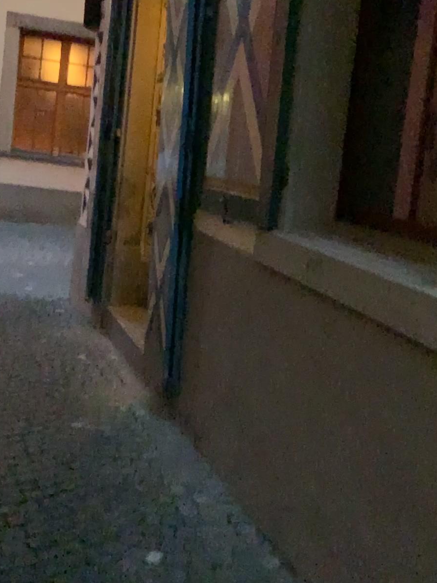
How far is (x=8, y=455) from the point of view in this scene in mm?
3407

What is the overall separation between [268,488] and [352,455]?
25.4 inches

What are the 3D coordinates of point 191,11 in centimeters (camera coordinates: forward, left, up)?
(366, 13, 134)

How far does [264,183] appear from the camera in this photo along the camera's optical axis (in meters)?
2.92

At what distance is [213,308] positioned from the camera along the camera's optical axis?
11.4ft

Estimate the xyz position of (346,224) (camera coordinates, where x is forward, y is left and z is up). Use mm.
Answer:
(2857, -470, 248)

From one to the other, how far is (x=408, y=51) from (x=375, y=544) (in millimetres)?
1574

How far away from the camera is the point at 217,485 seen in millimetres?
3235

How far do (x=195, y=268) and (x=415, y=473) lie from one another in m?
1.91

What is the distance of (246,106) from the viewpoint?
10.3 ft

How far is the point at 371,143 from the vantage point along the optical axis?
2.92 metres

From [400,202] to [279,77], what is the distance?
2.24ft

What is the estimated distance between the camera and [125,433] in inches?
147

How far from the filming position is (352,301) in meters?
2.34

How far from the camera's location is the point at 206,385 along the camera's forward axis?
3.55 m

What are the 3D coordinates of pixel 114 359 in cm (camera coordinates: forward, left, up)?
(501, 66, -43)
